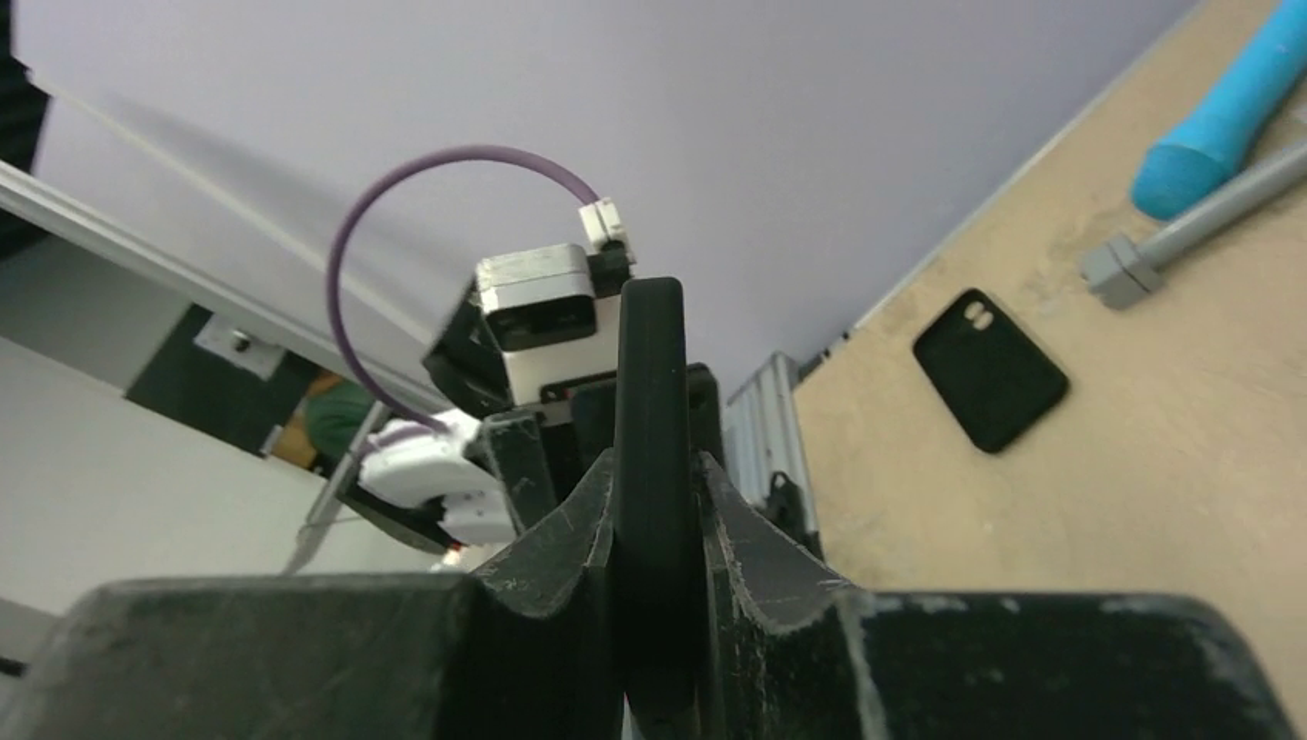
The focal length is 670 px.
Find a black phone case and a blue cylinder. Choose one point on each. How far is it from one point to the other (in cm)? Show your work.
Black phone case: at (1001, 384), depth ≈ 48.2 cm
Blue cylinder: at (1195, 154), depth ≈ 39.2 cm
Gap across the image ≈ 15.5 cm
Depth gap = 48.2 - 39.2 = 9.0 cm
Distance = √(gap across the image² + depth gap²) = √(15.5² + 9.0²) = 17.9 cm
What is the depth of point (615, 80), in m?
0.63
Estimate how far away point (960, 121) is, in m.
0.61
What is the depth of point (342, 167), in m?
0.76
